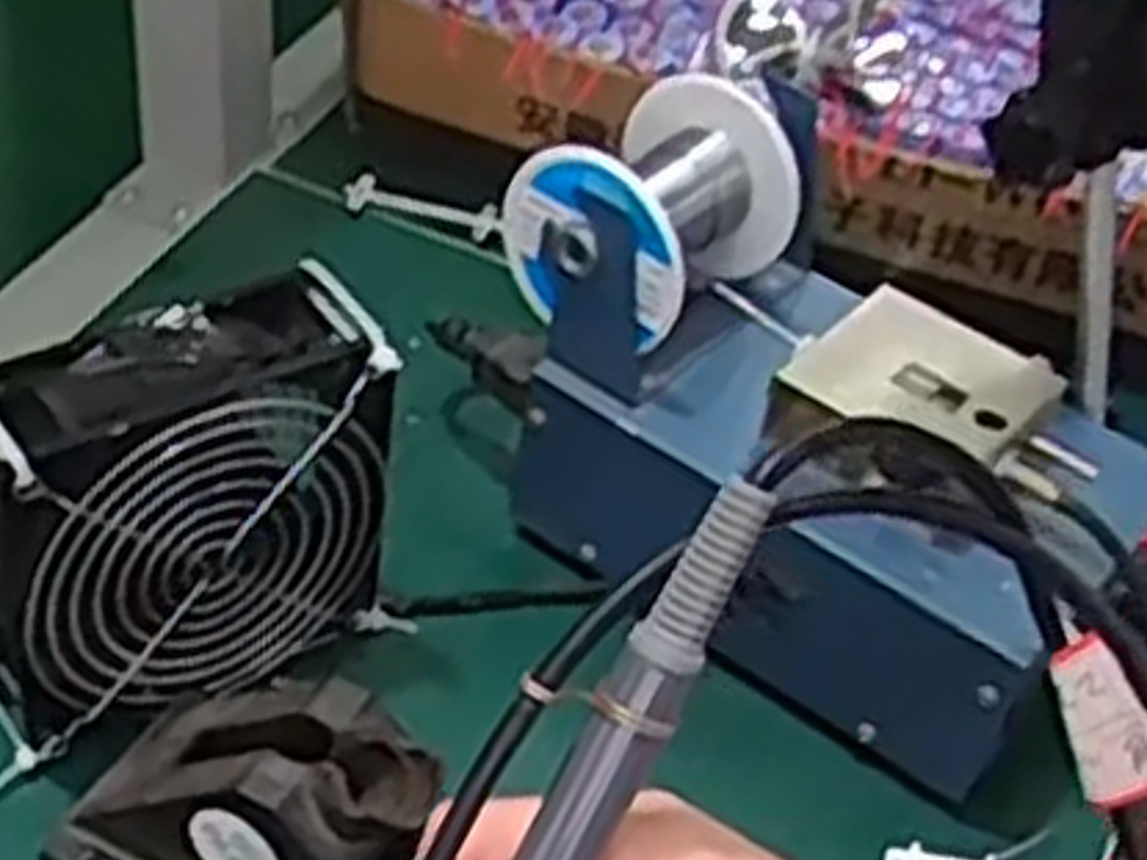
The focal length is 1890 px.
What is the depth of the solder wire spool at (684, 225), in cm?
58.0
